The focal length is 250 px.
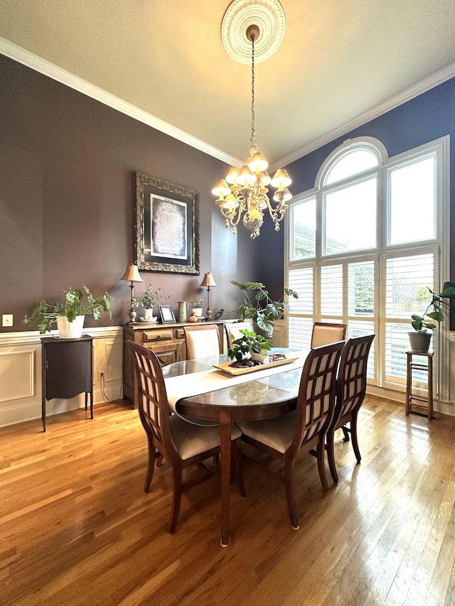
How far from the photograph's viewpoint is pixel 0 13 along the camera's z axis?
224cm

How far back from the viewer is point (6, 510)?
5.02 ft

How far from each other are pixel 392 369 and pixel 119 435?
330 centimetres

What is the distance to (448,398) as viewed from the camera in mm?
2814

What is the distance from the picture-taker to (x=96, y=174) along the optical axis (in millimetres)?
3084

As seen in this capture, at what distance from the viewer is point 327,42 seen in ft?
8.07

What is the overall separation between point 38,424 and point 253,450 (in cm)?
223

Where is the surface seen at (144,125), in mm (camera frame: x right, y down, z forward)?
(-1148, -2463, 3451)

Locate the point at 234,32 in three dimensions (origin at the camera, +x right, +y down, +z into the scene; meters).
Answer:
(0.06, -2.51, 2.31)

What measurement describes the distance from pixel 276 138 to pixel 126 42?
232cm

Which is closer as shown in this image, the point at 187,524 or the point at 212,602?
the point at 212,602

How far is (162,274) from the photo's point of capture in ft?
11.9

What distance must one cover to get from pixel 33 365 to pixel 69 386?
0.52m

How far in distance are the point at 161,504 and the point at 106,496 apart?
37 centimetres

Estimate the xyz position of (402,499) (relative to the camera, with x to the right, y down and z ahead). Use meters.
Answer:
(1.13, 1.27, 1.61)

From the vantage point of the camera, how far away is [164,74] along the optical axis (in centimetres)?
281

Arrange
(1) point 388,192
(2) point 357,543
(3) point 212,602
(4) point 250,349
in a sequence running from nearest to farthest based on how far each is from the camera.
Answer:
(3) point 212,602, (2) point 357,543, (4) point 250,349, (1) point 388,192

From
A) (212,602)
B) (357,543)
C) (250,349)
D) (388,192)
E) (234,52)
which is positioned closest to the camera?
(212,602)

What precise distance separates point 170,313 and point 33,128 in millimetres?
2556

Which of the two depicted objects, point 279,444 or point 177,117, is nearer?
point 279,444

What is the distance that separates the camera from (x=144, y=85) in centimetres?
295

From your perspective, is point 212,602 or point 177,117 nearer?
point 212,602

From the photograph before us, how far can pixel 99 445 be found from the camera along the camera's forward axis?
222 centimetres
